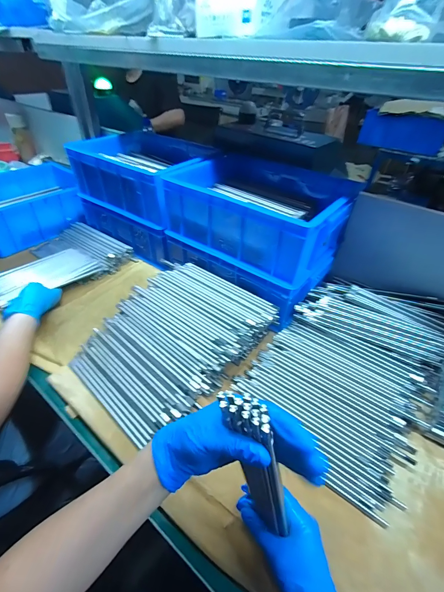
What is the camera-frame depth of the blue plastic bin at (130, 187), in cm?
78.9
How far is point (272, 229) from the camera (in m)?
0.576
